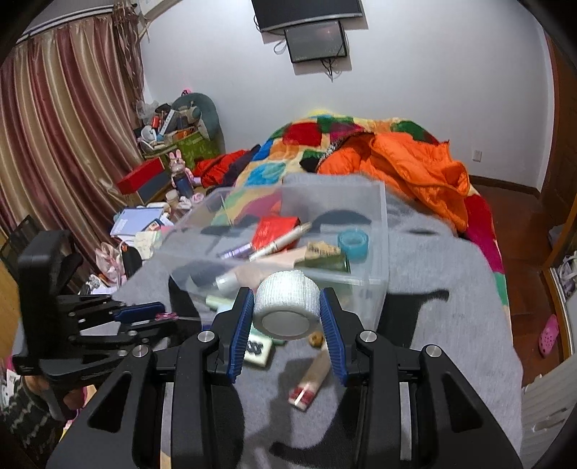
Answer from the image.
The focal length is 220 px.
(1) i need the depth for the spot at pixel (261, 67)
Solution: 132.7 cm.
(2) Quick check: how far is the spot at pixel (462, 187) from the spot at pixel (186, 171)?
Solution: 128.0 cm.
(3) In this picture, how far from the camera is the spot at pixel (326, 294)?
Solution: 10.9 cm.
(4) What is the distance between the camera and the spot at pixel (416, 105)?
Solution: 119.4 cm.
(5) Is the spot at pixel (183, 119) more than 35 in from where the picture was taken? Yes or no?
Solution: Yes.
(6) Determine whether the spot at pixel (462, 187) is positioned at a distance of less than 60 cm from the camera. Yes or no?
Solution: Yes.
